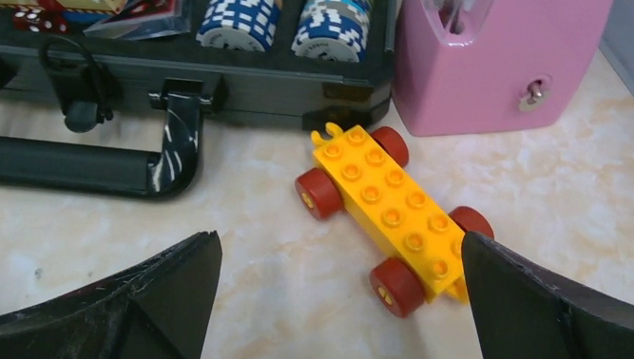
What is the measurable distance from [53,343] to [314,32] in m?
0.18

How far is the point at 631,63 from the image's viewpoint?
12.71 inches

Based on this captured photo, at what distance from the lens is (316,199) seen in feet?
0.70

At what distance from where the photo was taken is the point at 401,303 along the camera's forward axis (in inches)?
7.21

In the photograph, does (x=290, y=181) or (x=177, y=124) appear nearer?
(x=177, y=124)

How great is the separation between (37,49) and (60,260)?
0.11 metres

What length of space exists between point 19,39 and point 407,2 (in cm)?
21.6

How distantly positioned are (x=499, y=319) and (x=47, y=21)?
269 millimetres

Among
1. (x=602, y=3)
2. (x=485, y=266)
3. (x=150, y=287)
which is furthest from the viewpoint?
(x=602, y=3)

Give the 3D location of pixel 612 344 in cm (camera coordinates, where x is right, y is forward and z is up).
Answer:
(4.7, 6.1, -2.6)

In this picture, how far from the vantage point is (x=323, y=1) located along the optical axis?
22.6 centimetres

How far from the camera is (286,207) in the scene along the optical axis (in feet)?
0.77

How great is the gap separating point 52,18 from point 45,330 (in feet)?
0.76

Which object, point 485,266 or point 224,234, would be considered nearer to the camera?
point 485,266

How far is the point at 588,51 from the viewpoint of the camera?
0.707 feet

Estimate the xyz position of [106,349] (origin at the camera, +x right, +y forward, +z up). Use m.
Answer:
(-0.040, 0.082, -0.033)

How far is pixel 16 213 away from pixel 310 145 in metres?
0.17

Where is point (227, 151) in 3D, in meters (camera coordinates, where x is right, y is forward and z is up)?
(-0.054, 0.255, 0.017)

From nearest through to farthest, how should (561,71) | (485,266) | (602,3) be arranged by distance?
(485,266) < (602,3) < (561,71)

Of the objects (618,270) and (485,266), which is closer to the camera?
(485,266)

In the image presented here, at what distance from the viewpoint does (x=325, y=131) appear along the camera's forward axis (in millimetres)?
250

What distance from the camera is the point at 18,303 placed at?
20.9cm

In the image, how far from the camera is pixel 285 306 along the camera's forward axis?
0.20 metres
